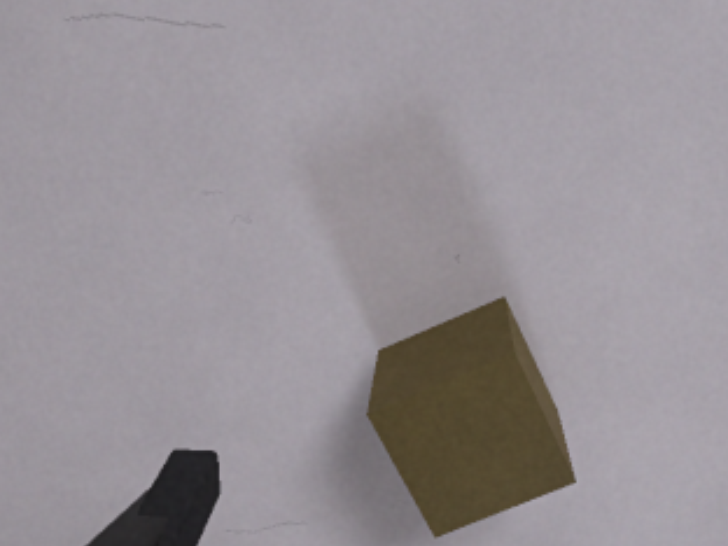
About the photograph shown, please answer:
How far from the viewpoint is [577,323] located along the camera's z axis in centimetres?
17.6

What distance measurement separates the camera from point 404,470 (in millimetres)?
157

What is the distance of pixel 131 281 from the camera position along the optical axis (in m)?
0.18

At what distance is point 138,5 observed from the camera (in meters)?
0.16

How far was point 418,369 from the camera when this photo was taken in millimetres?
162

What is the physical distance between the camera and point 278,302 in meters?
0.18

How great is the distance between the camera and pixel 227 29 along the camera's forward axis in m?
0.16

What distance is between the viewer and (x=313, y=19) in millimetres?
162

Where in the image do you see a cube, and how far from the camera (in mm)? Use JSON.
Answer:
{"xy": [470, 418], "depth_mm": 153}
